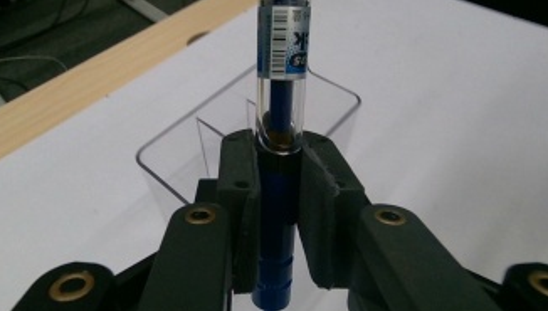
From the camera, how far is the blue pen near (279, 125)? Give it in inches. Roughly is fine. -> 3in
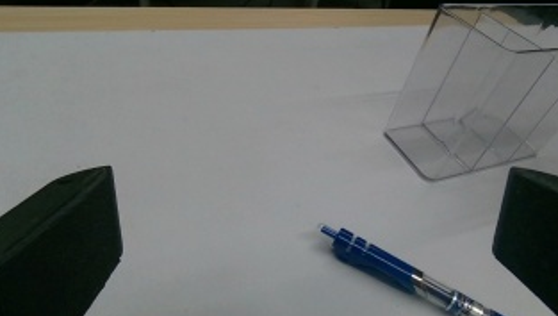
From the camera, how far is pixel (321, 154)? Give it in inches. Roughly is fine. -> 11in
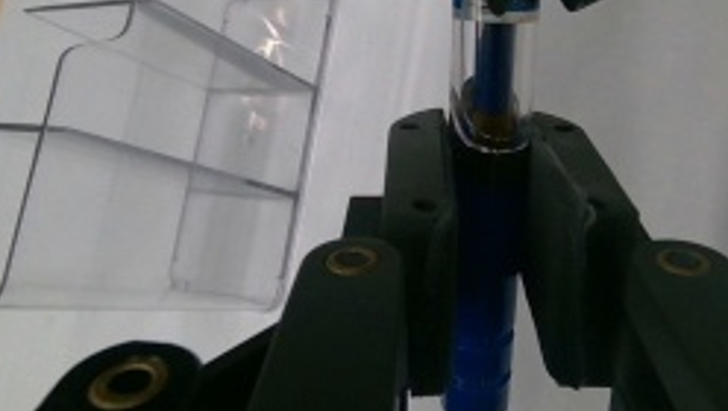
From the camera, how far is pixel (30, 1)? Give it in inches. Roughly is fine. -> 8in
